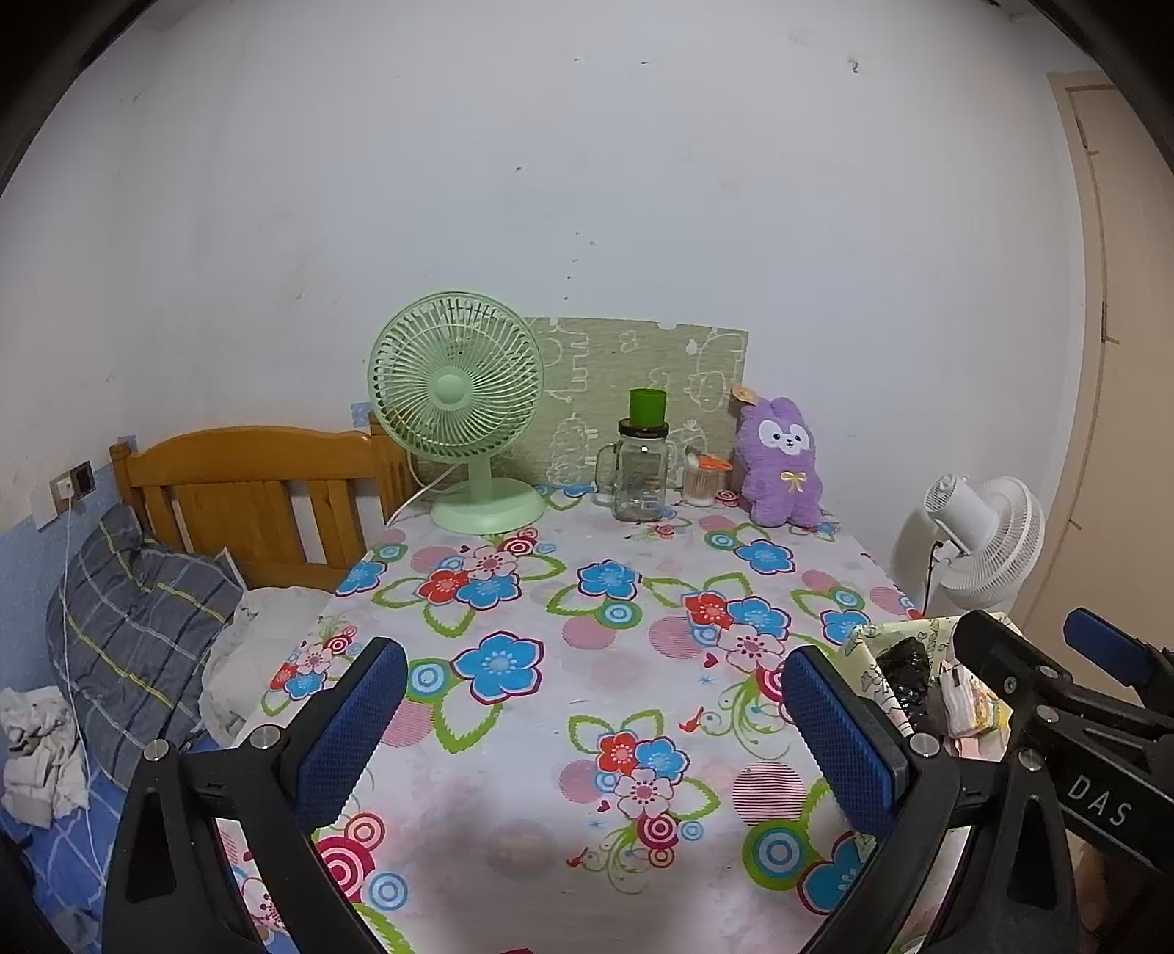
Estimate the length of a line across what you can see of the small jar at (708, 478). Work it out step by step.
Physical span ≈ 7.3 cm
Edge pixels: (683, 476), (727, 480)
Span in pixels = √((727 − 683)² + (480 − 476)²) = 44 px
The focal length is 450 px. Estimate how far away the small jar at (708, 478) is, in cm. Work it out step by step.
Depth = focal length × physical span ÷ span in pixels = 450 × 7.3 ÷ 44 = 74.7 cm
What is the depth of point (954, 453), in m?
0.76
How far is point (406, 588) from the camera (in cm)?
48.5
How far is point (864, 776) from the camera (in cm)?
6.3
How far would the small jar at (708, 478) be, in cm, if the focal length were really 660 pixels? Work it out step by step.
Depth = focal length × physical span ÷ span in pixels = 660 × 7.3 ÷ 44 = 109.5 cm
